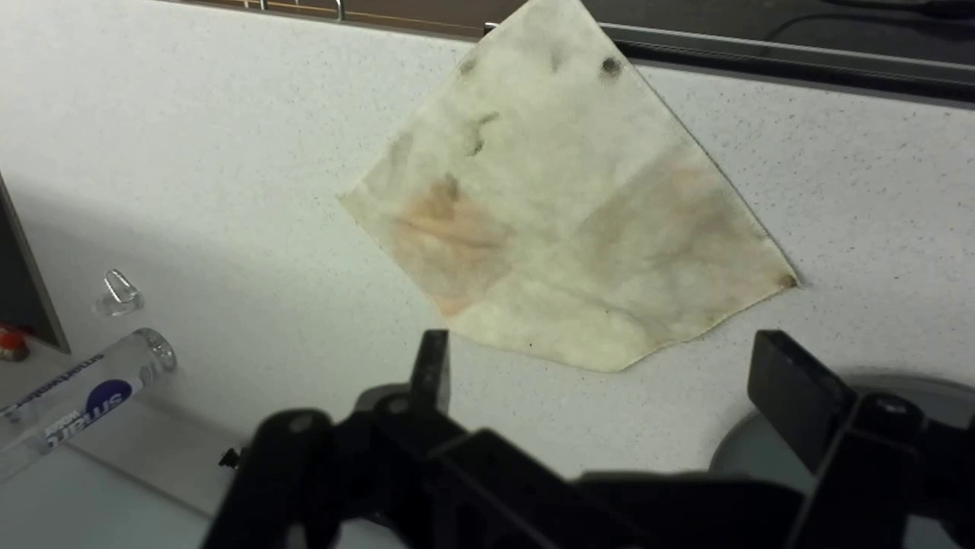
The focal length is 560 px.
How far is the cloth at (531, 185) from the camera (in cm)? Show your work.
Physical size ≈ 28.7 cm
Opposite edges: (444, 82), (667, 347)
Size in the image = √((667 - 444)² + (347 - 82)²) = 346 px
Depth = focal length × physical size / size in the image = 560 × 28.7 / 346 = 46.5 cm
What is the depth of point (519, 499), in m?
0.083
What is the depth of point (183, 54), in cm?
53.3
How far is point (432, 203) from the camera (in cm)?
50.0
